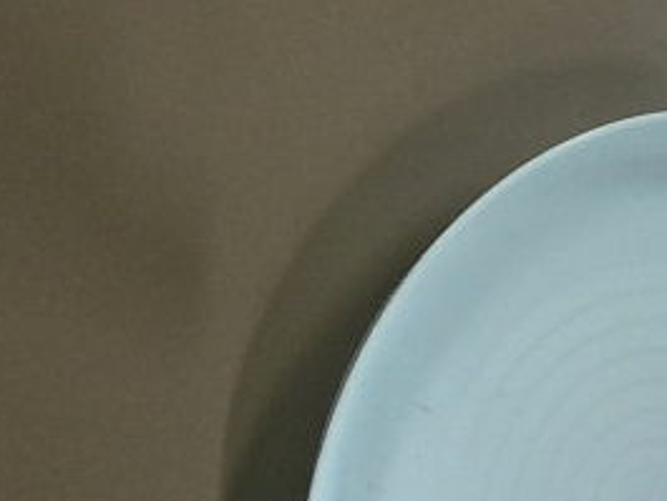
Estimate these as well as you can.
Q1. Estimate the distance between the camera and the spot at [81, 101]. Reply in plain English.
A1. The camera's distance to the spot at [81, 101] comes out to 22.2 centimeters.

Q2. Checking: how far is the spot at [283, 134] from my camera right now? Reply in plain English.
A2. The camera is separated from the spot at [283, 134] by 23.8 centimeters.

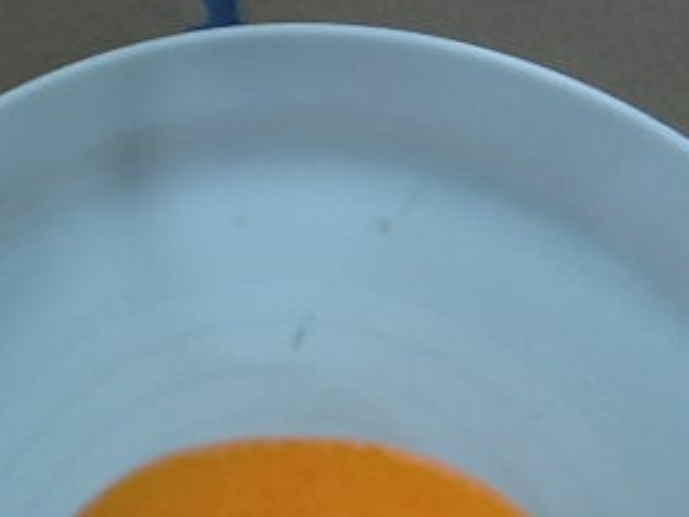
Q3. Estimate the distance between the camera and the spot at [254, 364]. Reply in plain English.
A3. The camera's distance to the spot at [254, 364] comes out to 18.0 centimeters.

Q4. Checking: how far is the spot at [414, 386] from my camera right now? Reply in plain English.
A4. The camera is separated from the spot at [414, 386] by 17.8 centimeters.

